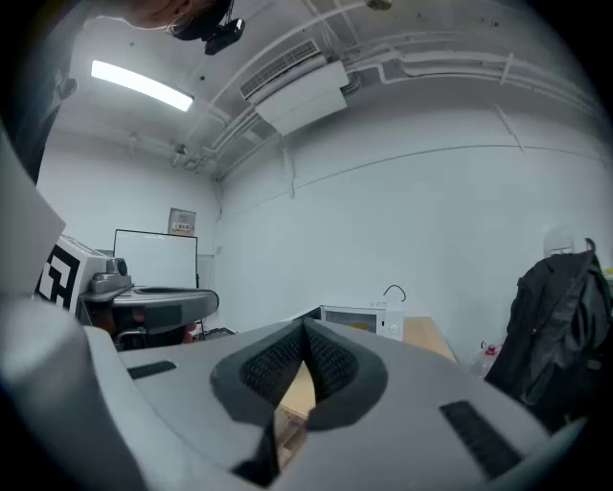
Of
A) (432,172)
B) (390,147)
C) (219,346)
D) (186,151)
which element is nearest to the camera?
(219,346)

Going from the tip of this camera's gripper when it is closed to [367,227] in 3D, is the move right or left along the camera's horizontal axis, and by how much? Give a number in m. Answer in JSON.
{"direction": "right", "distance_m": 0.517}

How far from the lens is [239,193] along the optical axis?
206.2 cm

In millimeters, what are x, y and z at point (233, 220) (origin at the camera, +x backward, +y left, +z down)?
(-2104, 1152, -396)

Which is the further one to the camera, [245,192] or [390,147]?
[245,192]

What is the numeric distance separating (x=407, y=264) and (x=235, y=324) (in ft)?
8.101

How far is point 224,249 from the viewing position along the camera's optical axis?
7.185ft

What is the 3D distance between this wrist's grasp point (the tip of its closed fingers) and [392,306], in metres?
0.673

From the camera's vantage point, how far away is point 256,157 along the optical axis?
1.933 m

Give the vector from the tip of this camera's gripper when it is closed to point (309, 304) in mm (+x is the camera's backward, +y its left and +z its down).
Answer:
(-1288, -37, 541)

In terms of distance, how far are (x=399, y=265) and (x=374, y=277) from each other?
0.224 m

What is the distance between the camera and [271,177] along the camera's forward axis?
1.737 meters

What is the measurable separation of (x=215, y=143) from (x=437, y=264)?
2.864m

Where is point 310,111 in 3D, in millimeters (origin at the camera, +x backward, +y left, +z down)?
(-1167, -40, -1365)

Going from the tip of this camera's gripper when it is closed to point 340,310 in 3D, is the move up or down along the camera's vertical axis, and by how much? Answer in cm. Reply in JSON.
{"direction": "down", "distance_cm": 27.4}

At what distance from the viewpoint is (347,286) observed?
48.10 inches

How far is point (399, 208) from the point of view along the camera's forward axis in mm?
1035

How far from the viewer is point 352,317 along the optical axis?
27.09 inches

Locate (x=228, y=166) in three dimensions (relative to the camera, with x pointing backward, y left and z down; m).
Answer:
(-2.140, 1.354, -1.365)

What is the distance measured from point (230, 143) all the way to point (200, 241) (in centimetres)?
157.3

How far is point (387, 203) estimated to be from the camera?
1084 millimetres

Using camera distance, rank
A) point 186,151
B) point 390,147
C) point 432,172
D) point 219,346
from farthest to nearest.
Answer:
1. point 186,151
2. point 390,147
3. point 432,172
4. point 219,346

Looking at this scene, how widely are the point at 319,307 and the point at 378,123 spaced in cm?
171.7

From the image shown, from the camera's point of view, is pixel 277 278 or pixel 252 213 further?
pixel 252 213

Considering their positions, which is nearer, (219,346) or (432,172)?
(219,346)

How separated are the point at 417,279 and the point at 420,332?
0.422 meters

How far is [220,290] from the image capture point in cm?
222.8
